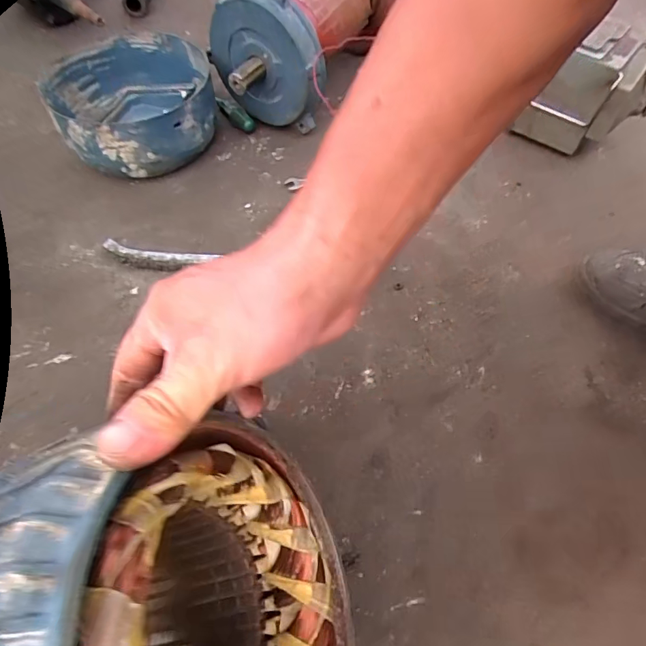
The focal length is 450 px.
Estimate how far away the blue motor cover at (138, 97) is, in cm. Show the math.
Opposite edges: (41, 99), (216, 100)
True size ~ 25.3 cm
Size in pixels = sqrt((216 - 41)**2 + (100 - 99)**2) = 175 px
Depth = focal length * true size / size in pixels = 450 * 25.3 / 175 = 65.1 cm
